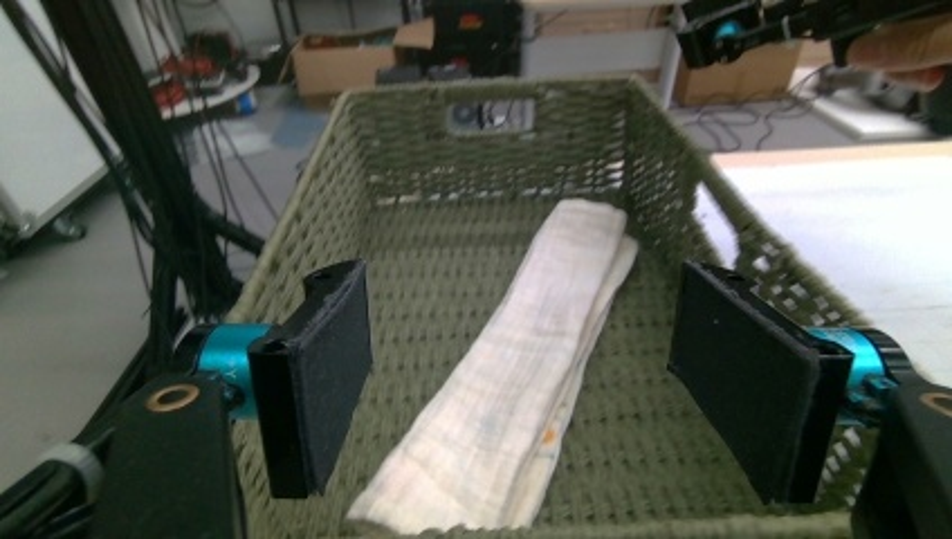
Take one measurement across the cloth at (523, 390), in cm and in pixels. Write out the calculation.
Physical span: about 7.5 cm
Endpoints: (467, 352), (569, 421)
Span in pixels = sqrt((569 - 467)^2 + (421 - 352)^2) = 123 px
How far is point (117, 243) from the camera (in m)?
1.753
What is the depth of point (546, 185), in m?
0.486
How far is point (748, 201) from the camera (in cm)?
48.6
